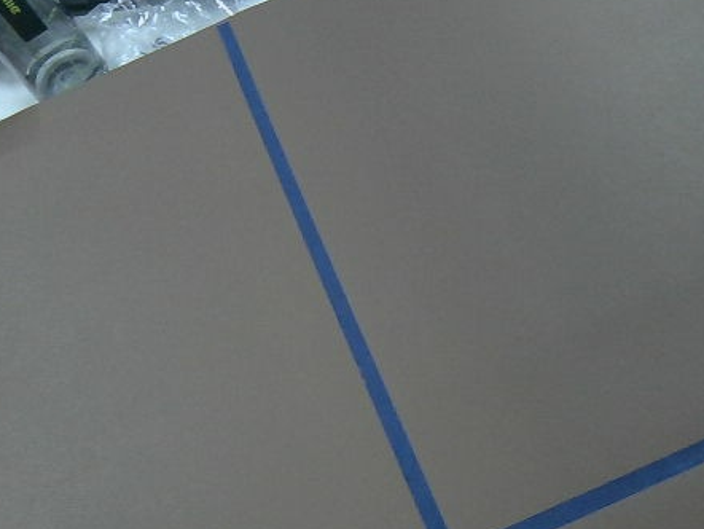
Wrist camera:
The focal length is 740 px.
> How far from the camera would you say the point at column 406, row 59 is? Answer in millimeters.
497 millimeters, roughly.
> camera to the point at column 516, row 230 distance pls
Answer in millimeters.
Its depth is about 424 millimeters.
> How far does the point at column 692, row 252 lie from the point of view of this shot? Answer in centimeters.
39.6 centimeters, roughly.
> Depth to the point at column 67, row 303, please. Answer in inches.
Somewhere near 18.3 inches.
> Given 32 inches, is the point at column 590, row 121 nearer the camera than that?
yes
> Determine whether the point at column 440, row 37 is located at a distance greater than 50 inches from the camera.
no
